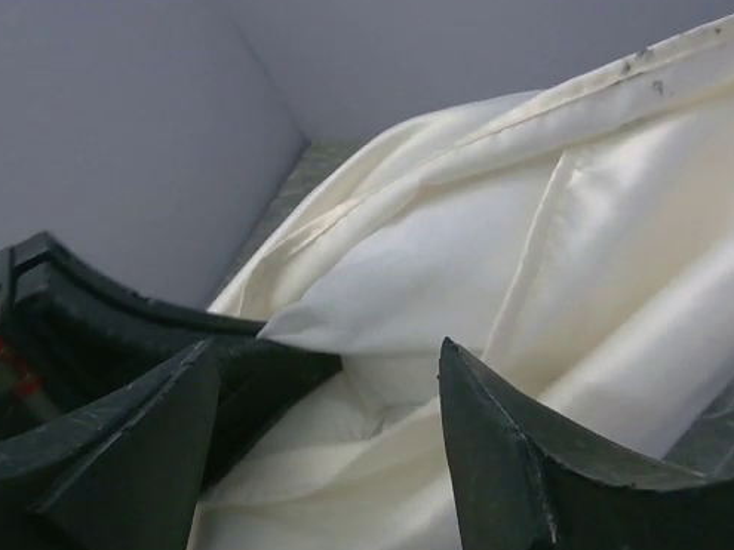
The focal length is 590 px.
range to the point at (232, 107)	0.92 metres
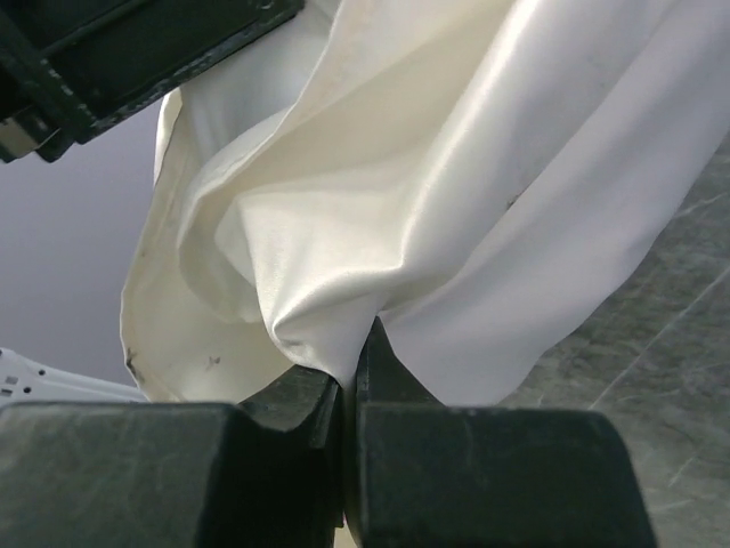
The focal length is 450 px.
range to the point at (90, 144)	0.64 metres
